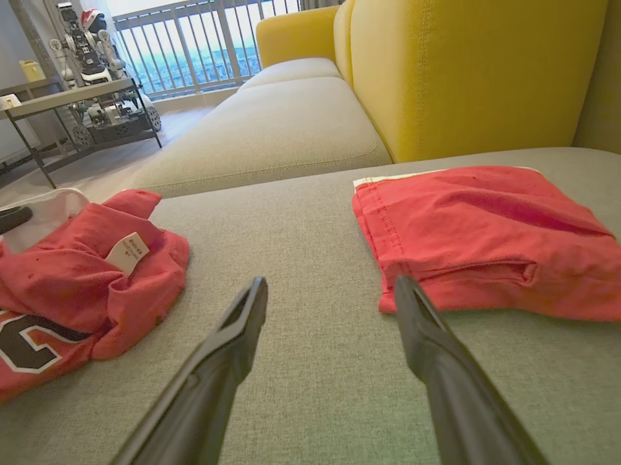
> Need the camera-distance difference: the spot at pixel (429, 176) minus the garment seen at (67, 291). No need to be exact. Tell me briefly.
6 cm more distance.
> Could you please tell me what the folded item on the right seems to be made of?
It seems to be made of soft fabric.
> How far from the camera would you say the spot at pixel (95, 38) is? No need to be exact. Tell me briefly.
Estimated at 256 cm.
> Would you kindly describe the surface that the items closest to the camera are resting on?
They are resting on the grey upholstered seat of a sofa.
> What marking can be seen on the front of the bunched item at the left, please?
A black marking with a white outline
